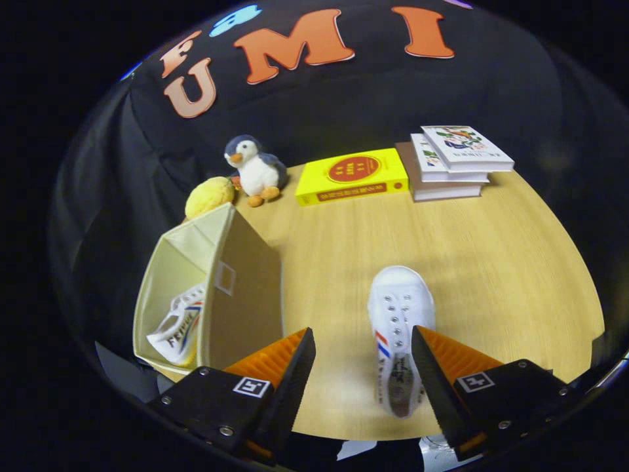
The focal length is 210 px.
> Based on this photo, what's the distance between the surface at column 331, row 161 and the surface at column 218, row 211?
380 millimetres
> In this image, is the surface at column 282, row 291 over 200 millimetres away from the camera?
Yes
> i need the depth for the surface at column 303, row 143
749 millimetres
